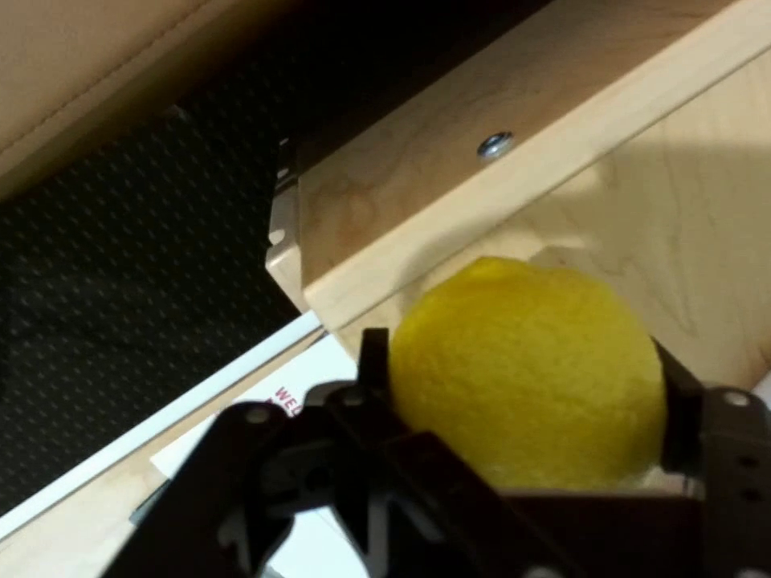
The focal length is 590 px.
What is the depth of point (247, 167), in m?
0.906
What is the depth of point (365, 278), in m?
0.195
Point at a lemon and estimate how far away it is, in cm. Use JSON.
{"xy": [528, 362], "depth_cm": 12.9}
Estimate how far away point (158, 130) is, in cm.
86.7
